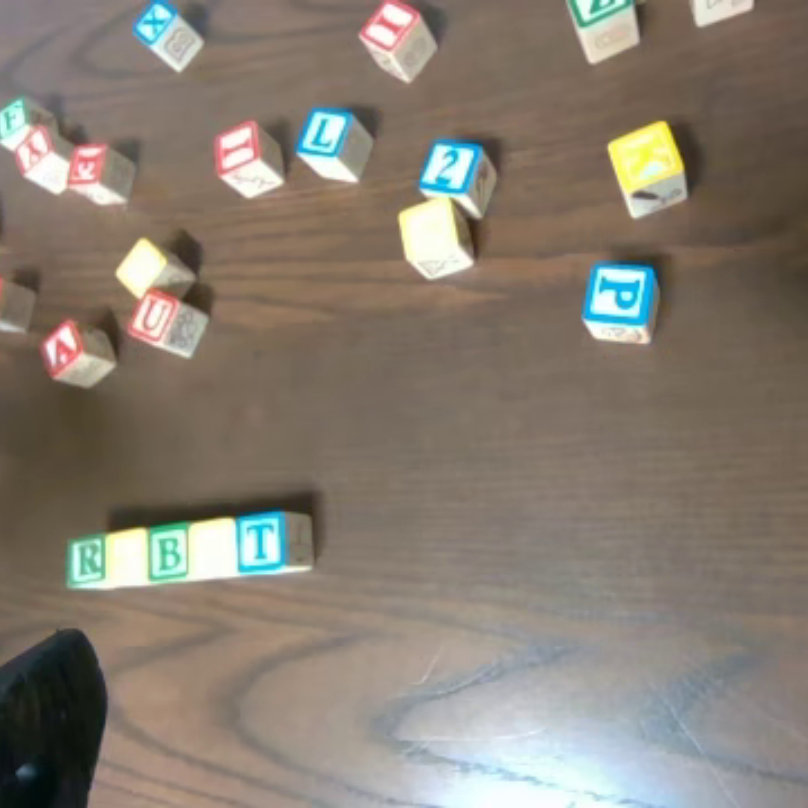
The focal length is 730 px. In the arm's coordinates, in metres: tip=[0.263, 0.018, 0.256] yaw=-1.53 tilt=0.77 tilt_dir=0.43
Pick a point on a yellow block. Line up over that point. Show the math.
Yellow block: pixel (647, 160)
Where the gripper would land: (647, 626)
Gap right in the picture ≈ 0.018 m
Gap up in the picture ≈ 0.217 m
Picture right, in the arm's axes = (cos(yaw), sin(yaw)) = (cos(-1.53), sin(-1.53)) = (0.041, -0.999)
Picture up, in the arm's axes = (-sin(yaw), cos(yaw)) = (0.999, 0.041)
Move = gap right * picture right + gap up * picture up = 0.018 * (0.041, -0.999) + 0.217 * (0.999, 0.041) = (0.218, -0.009) m
Goal = tip + move = (0.263, 0.018) + (0.218, -0.009) = (0.481, 0.009) m
Distance to move = sqrt(0.218^2 + (-0.009)^2) = 0.218 m
Lined up before moving (within 0.02 m)? 0.218 >= 0.02, so no
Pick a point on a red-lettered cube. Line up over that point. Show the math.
Red-lettered cube: pixel (248, 149)
Where the gripper would land: (647, 626)
Gap right in the picture ≈ -0.216 m
Gap up in the picture ≈ 0.276 m
Picture right, in the arm's axes = (cos(yaw), sin(yaw)) = (cos(-1.53), sin(-1.53)) = (0.041, -0.999)
Picture up, in the arm's axes = (-sin(yaw), cos(yaw)) = (0.999, 0.041)
Move = gap right * picture right + gap up * picture up = -0.216 * (0.041, -0.999) + 0.276 * (0.999, 0.041) = (0.267, 0.227) m
Goal = tip + move = (0.263, 0.018) + (0.267, 0.227) = (0.530, 0.245) m
Distance to move = sqrt(0.267^2 + 0.227^2) = 0.350 m
Lined up before moving (within 0.02 m)? 0.350 >= 0.02, so no
